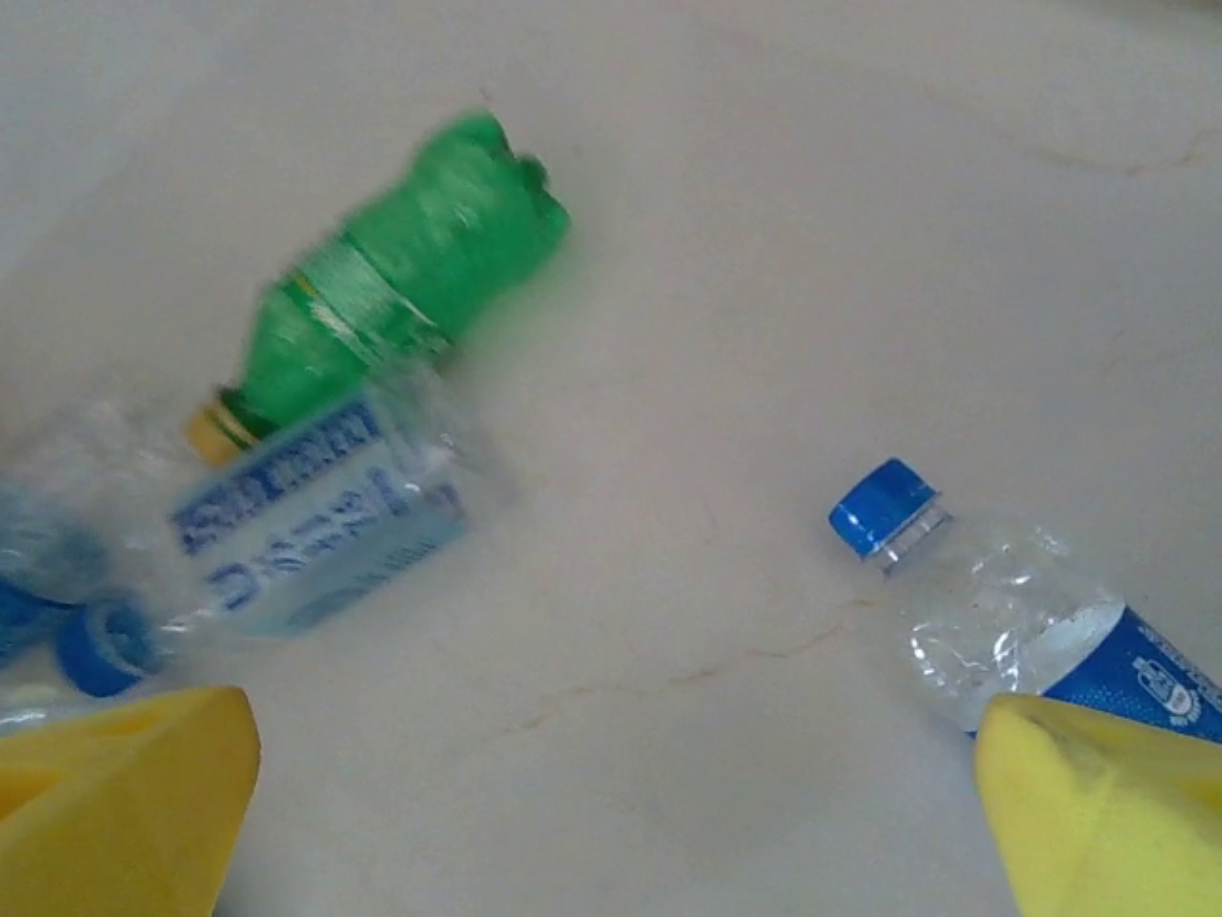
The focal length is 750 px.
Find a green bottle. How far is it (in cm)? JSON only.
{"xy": [417, 258], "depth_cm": 25.9}
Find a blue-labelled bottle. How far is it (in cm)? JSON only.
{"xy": [999, 612], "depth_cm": 20.4}
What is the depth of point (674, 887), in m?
0.24
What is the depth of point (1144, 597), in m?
0.24
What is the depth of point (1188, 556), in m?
0.24
